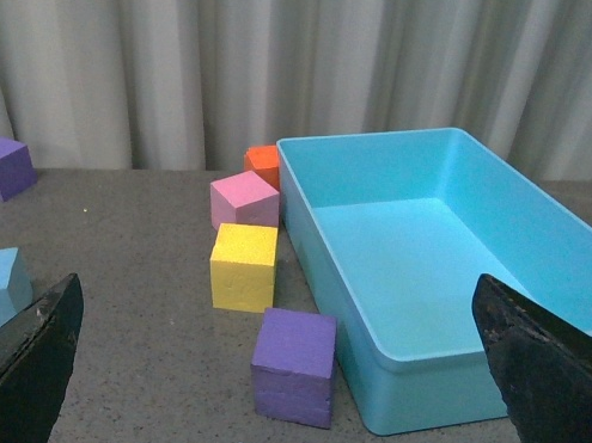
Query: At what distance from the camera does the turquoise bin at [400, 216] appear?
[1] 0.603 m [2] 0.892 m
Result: 1
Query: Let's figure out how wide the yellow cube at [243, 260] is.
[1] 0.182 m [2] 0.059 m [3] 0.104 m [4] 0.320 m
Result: 2
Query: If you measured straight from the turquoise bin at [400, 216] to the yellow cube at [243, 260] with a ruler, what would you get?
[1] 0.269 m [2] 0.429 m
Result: 1
